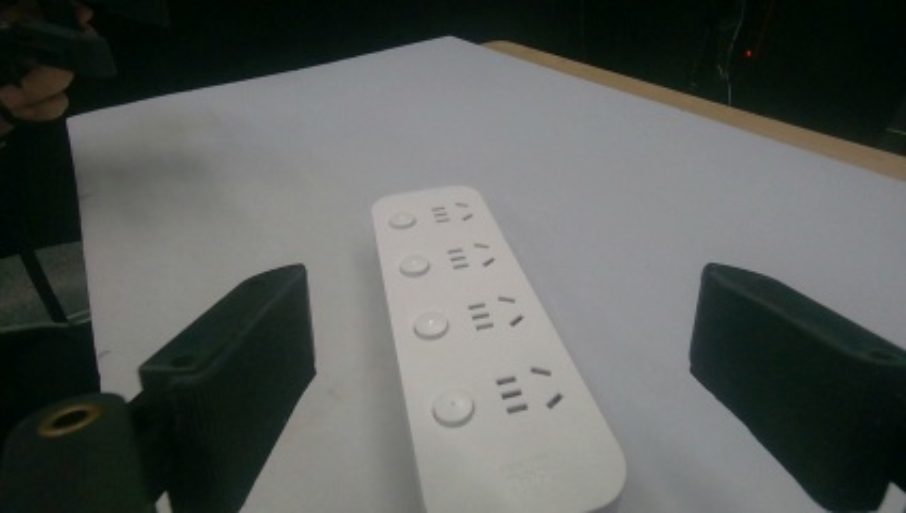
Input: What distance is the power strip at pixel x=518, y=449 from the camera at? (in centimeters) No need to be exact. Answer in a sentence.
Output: The camera is separated from the power strip at pixel x=518, y=449 by 15 centimeters.
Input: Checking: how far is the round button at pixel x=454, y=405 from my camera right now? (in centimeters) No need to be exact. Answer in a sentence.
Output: Measured from the camera, the round button at pixel x=454, y=405 is 17 centimeters away.
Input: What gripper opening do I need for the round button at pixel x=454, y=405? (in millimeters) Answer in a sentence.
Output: The round button at pixel x=454, y=405 has a width of 14 millimeters.
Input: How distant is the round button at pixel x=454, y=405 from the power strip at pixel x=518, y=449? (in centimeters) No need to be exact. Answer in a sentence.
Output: The straight-line distance between the power strip at pixel x=518, y=449 and the round button at pixel x=454, y=405 is 3 centimeters.
